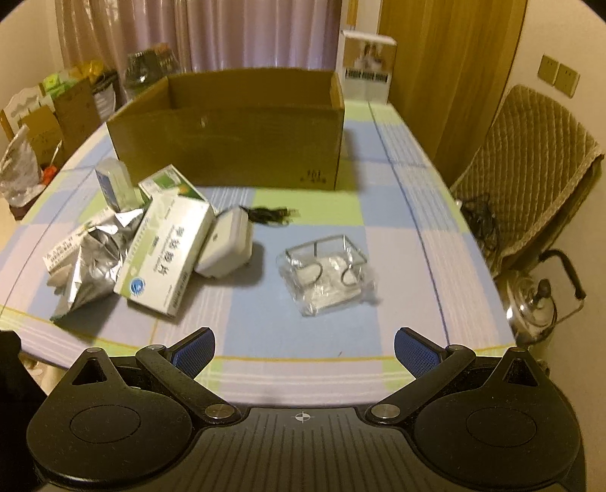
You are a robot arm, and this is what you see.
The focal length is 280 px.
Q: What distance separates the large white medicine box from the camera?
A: Approximately 270mm.
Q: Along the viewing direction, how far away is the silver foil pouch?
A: Roughly 258mm from the viewpoint.
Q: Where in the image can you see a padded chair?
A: (530, 181)
